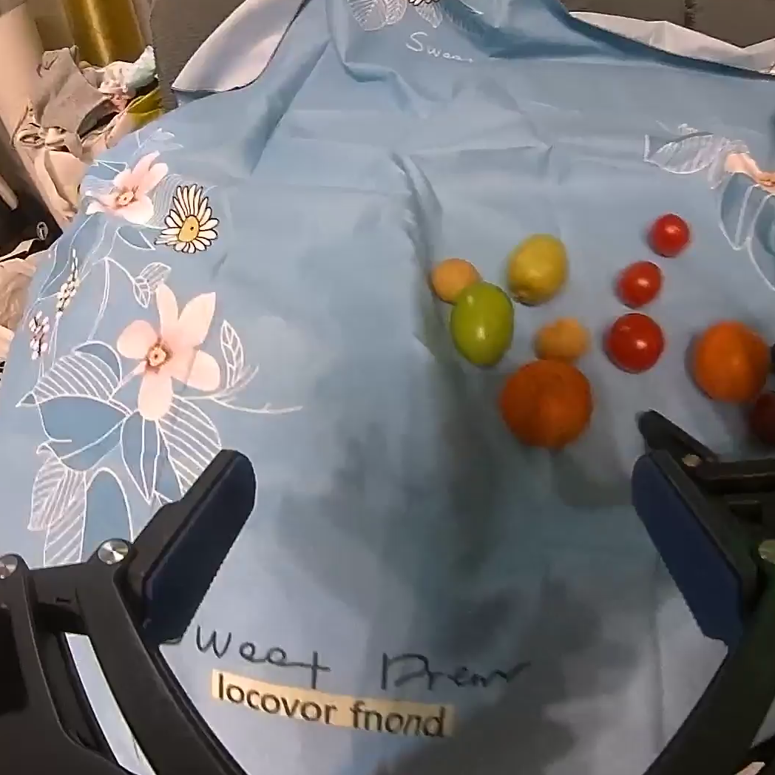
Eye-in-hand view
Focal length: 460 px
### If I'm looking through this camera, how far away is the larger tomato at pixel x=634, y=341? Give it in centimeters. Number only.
21.7

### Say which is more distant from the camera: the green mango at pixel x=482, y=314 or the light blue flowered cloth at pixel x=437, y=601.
green mango

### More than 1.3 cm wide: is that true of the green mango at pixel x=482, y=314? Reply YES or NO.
YES.

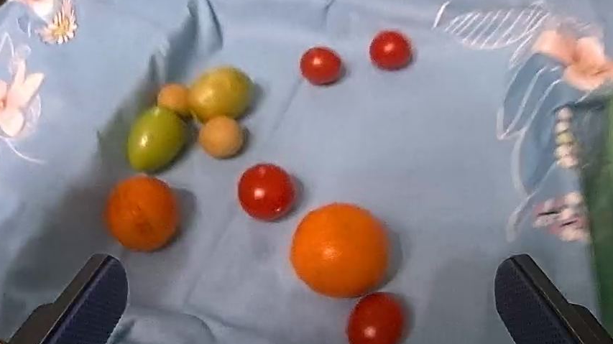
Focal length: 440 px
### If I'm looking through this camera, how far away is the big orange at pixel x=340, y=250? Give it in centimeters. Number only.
18.7

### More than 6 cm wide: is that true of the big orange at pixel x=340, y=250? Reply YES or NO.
NO.

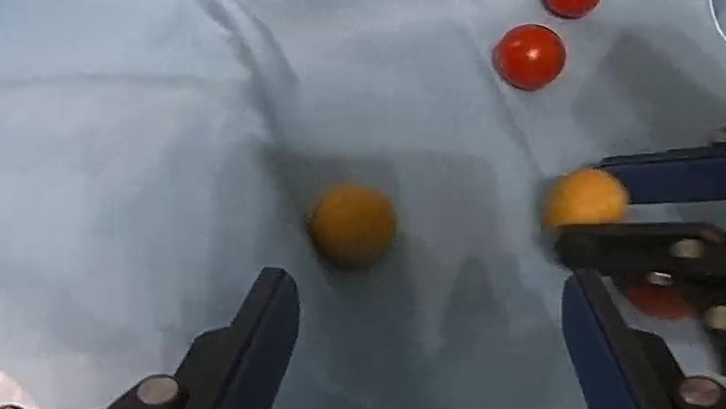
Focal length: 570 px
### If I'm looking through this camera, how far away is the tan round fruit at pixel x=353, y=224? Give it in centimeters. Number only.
16.8

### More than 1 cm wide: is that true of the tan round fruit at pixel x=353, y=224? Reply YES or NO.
YES.

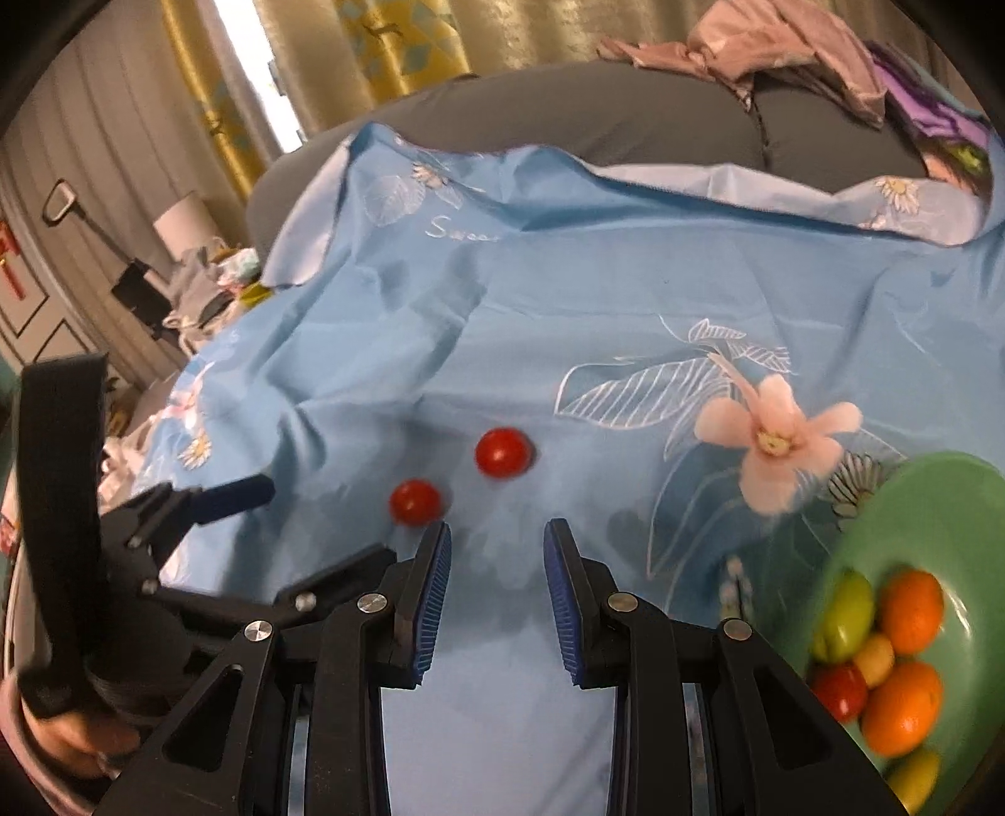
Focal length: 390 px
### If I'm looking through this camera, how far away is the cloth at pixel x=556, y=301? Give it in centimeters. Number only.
29.6

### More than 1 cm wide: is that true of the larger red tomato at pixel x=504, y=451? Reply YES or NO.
YES.

